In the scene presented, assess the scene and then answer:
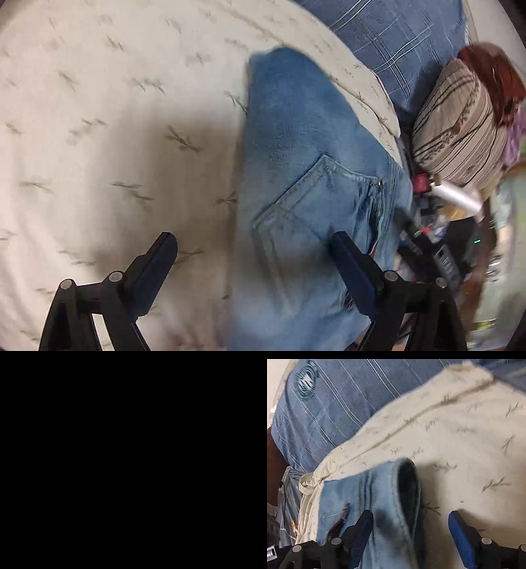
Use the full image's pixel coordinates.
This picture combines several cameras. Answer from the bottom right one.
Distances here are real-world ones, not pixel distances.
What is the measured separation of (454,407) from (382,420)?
0.18 m

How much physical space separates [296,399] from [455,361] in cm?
57.0

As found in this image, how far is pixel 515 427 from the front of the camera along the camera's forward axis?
110 mm

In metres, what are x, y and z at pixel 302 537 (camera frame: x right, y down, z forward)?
(-0.375, 0.276, 0.423)

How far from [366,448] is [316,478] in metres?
0.39

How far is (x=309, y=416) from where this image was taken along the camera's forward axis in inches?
18.54

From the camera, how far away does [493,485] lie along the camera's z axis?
10.3 centimetres

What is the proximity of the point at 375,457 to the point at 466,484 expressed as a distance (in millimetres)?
181

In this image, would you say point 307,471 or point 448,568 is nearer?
point 448,568

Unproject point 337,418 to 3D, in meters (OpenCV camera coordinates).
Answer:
(-0.198, -0.154, 0.442)

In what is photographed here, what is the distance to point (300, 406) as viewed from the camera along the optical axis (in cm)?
45.5

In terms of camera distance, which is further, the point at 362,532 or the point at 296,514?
the point at 296,514

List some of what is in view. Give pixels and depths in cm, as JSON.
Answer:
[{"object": "pants", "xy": [388, 506], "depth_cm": 12.6}]

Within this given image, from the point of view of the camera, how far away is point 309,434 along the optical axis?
52.5cm

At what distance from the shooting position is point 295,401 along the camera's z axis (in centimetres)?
44.6

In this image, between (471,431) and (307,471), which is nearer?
(471,431)

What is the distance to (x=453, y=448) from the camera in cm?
15.1

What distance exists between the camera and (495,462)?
0.365 ft
